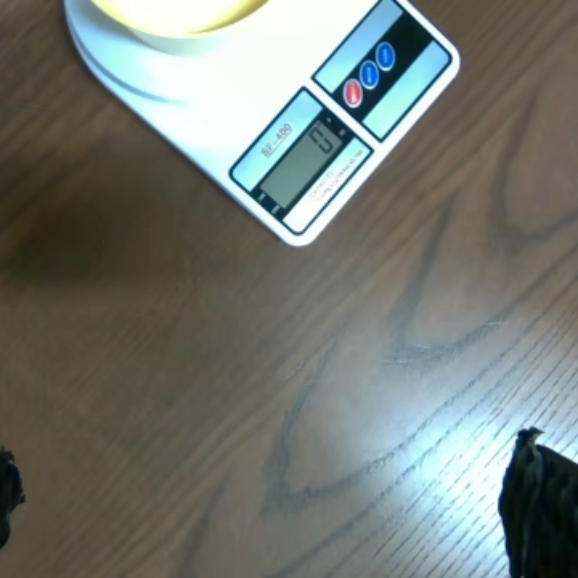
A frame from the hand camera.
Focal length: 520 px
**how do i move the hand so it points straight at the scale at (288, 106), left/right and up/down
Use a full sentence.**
The lateral and vertical move bringing the gripper in line with the scale is 14mm to the right and 35mm up.

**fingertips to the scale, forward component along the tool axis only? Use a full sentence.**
The scale lies ahead of the gripper tips, along the gripper axis, by 241mm.

